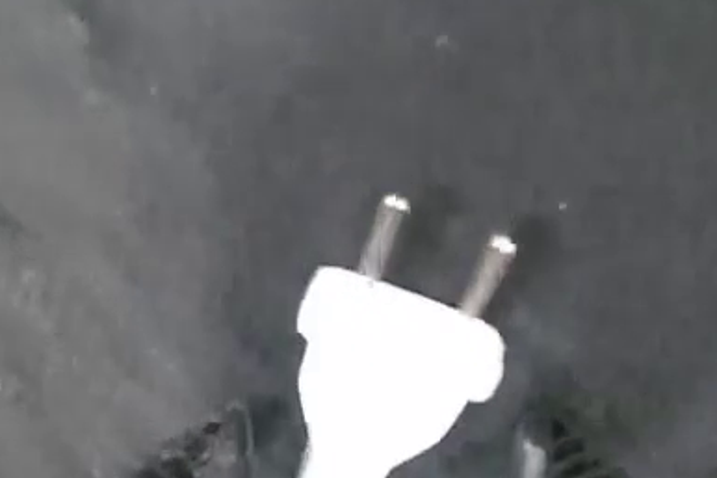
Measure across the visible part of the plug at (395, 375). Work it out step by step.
Real size ~ 2.6 cm
Edge pixels: (300, 367), (497, 385)
Size in pixels = sqrt((497 - 300)**2 + (385 - 367)**2) = 198 px
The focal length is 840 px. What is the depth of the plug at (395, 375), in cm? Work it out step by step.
Depth = focal length * real size / size in pixels = 840 * 2.6 / 198 = 11.0 cm
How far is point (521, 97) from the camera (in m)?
0.098
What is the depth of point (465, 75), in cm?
9.7
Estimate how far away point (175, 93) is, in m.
0.101
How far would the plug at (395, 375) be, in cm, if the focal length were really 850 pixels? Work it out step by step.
Depth = focal length * real size / size in pixels = 850 * 2.6 / 198 = 11.2 cm
